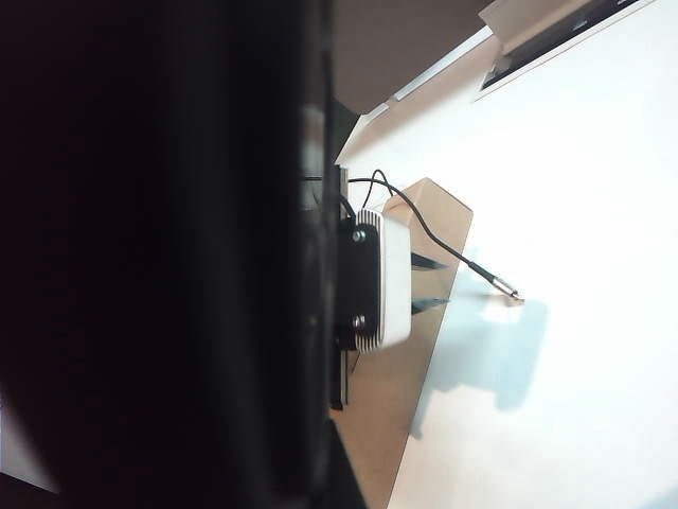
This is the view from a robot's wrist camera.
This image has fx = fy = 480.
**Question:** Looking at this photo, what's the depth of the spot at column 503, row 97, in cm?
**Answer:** 58.5 centimetres

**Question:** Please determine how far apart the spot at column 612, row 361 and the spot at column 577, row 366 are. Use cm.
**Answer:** 2.2 centimetres

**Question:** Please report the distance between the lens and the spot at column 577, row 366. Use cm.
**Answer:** 29.3 centimetres

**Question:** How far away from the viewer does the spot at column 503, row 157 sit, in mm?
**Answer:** 505 millimetres

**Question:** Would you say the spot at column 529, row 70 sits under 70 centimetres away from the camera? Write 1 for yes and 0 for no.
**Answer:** 1

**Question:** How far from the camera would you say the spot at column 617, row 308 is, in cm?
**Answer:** 29.2 centimetres

